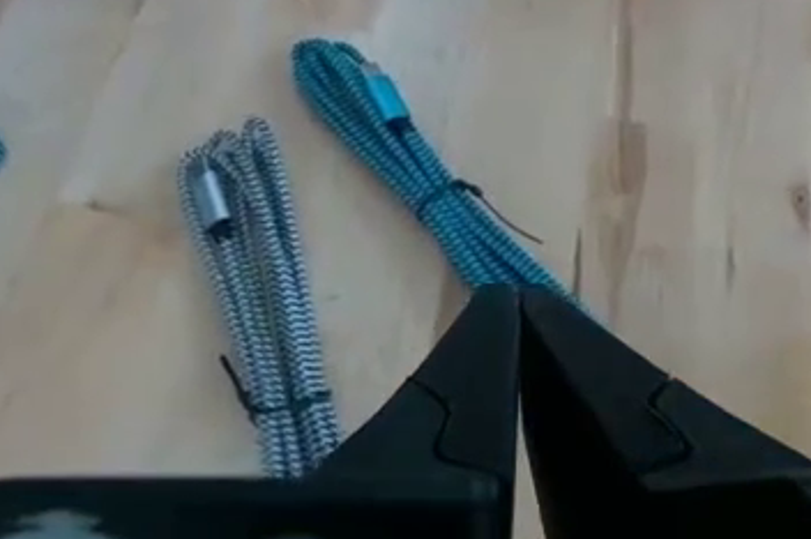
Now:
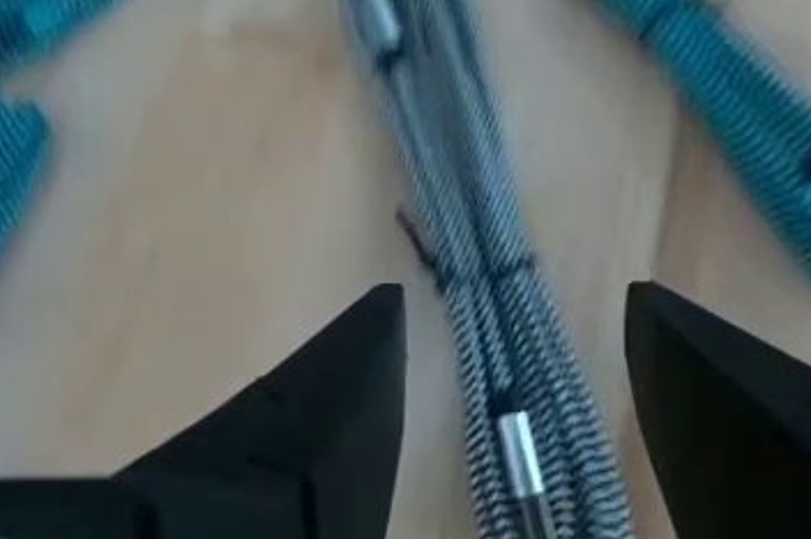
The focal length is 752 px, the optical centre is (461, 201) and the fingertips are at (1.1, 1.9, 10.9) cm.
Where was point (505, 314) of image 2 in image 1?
[304, 437]
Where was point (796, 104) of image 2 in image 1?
[531, 265]
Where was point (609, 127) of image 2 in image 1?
[392, 284]
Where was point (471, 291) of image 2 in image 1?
[277, 419]
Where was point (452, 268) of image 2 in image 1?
[263, 400]
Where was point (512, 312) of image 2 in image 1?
[309, 435]
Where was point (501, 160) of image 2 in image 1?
[305, 312]
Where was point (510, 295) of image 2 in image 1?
[308, 422]
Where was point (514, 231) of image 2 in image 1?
[313, 370]
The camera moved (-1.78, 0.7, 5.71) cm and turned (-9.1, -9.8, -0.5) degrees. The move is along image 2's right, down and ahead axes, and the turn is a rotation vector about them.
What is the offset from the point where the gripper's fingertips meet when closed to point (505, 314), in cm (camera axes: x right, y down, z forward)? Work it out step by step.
In image 1: (304, 437)
Lens distortion: small
Without the rotation = (304, 437) rotated by (9.1, 9.8, 0.5) degrees = (437, 307)
Disparity in x = 437 − 505 = -68 px
Pixels from centre = 437 − 461 = -24 px
Depth = (focal length × move right − pixels from centre × move ahead) ÷ disparity = (752 × (-1.78) − (-24) × 5.71) ÷ (-68) = (-1338.56 − (-137.04)) ÷ (-68) = -1201.52 ÷ (-68) = 17.7 cm
Right of the camera = (x − centre x) × depth ÷ focal length = (505 − 461) × 17.7 ÷ 752 = 1.0 cm
Down from the camera = (y − centre y) × depth ÷ focal length = (314 − 201) × 17.7 ÷ 752 = 2.7 cm
Offset = (right, down, depth) − fingertips = (1.0, 2.7, 17.7) − (1.1, 1.9, 10.9) = (-0.1, 0.8, 6.8) cm
If I closed now, would that point be between the fingertips? no
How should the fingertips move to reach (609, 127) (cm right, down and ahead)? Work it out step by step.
In image 1: (392, 284)
Lens distortion: small
Without the rotation = (392, 284) rotated by (9.1, 9.8, 0.5) degrees = (521, 164)
Disparity in x = 521 − 609 = -88 px
Pixels from centre = 521 − 461 = 60 px
Depth = (focal length × move right − pixels from centre × move ahead) ÷ disparity = (752 × (-1.78) − 60 × 5.71) ÷ (-88) = (-1338.56 − 342.6) ÷ (-88) = -1681.16 ÷ (-88) = 19.1 cm
Right of the camera = (x − centre x) × depth ÷ focal length = (609 − 461) × 19.1 ÷ 752 = 3.8 cm
Down from the camera = (y − centre y) × depth ÷ focal length = (127 − 201) × 19.1 ÷ 752 = -1.9 cm
Offset = (right, down, depth) − fingertips = (3.8, -1.9, 19.1) − (1.1, 1.9, 10.9) = (2.7, -3.8, 8.2) cm
If I closed now, would that point be between the fingertips? no
